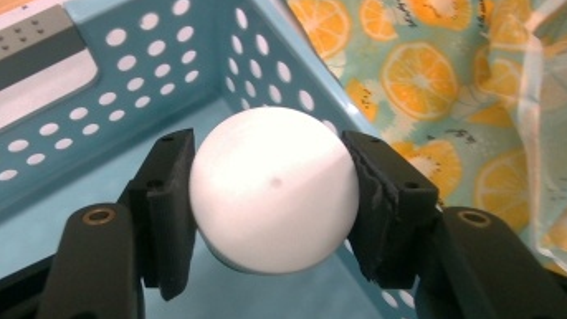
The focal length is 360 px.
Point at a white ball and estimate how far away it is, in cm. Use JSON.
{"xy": [275, 190], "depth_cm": 8.6}
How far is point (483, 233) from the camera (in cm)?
7.1
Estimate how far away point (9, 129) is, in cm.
14.7
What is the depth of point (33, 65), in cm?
12.9
